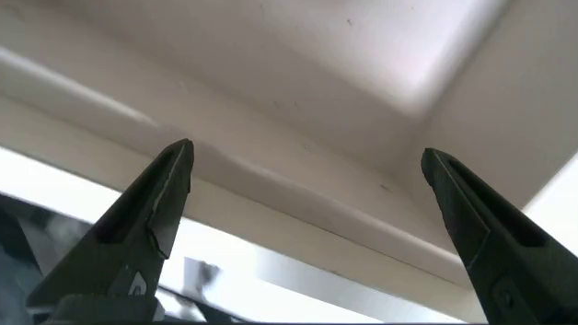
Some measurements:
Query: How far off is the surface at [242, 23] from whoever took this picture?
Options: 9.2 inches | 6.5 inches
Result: 9.2 inches
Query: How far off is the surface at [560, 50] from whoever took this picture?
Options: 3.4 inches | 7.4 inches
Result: 7.4 inches
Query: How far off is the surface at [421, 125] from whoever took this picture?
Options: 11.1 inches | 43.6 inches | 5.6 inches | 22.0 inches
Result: 11.1 inches
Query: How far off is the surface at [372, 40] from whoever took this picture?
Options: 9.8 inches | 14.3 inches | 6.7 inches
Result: 9.8 inches
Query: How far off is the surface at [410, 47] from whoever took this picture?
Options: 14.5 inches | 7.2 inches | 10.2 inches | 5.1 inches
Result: 10.2 inches
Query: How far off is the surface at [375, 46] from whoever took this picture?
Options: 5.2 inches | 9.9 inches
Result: 9.9 inches
